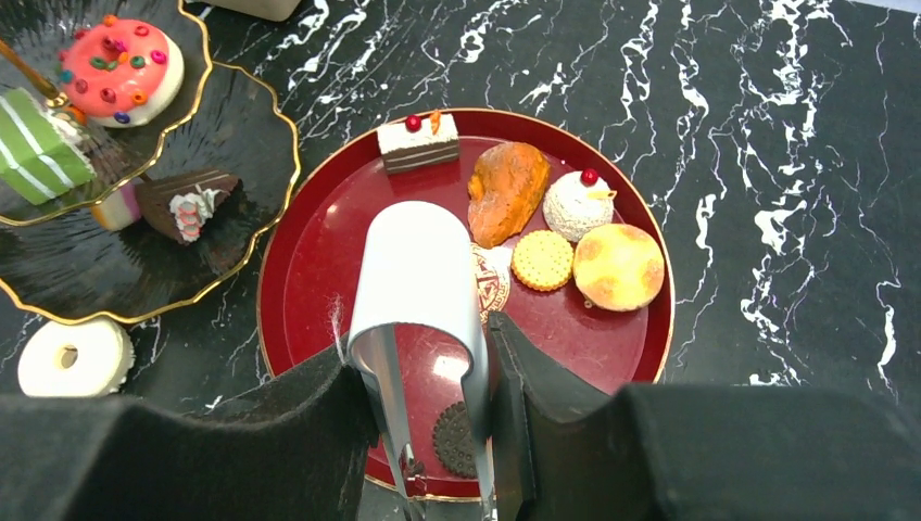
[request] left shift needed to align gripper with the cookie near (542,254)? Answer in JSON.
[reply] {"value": false}
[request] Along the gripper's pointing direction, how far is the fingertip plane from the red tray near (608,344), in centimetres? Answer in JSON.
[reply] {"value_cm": 9.4}
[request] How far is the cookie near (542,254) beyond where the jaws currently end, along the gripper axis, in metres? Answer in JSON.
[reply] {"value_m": 0.155}
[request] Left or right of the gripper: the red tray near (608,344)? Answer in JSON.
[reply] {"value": "right"}
